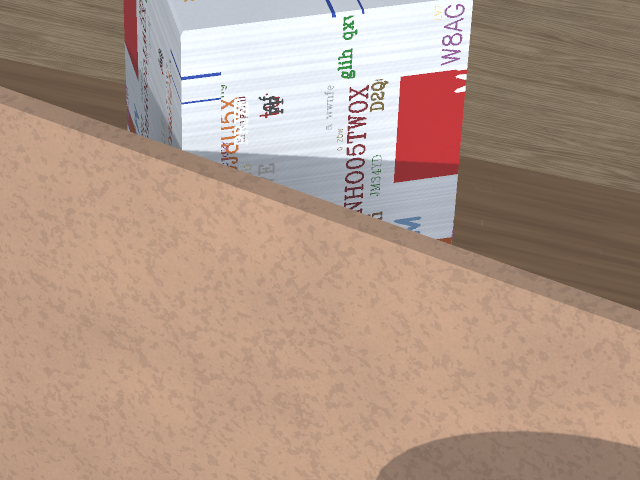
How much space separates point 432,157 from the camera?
0.54m

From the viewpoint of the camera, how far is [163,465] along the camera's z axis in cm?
58.1

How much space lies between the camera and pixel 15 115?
1.745 ft

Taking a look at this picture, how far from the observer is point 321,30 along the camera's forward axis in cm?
50.8

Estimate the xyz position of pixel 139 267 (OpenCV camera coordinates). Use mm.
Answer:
(-45, 7, 541)

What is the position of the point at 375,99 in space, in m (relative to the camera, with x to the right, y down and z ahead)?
(0.013, -0.034, 0.525)

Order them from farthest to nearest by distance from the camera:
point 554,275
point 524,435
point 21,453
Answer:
1. point 554,275
2. point 21,453
3. point 524,435

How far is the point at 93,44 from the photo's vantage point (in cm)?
219.0

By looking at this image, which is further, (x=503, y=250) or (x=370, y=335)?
(x=503, y=250)

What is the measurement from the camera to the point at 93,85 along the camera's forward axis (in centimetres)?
83.3

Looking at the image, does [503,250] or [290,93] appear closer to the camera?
[290,93]

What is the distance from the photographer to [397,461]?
53.5cm

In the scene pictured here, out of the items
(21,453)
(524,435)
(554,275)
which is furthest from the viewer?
(554,275)

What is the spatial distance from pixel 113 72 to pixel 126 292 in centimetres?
162.1

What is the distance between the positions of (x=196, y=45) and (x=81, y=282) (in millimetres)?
84

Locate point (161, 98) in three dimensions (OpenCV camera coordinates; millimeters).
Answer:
(-40, -35, 540)

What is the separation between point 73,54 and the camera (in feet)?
7.13

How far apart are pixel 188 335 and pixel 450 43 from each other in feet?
0.33

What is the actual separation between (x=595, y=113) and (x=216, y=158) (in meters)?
1.63

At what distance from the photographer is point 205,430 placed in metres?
0.56

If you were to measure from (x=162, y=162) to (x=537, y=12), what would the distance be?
1.78 metres

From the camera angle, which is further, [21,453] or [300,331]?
[21,453]

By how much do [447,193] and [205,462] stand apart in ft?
0.32
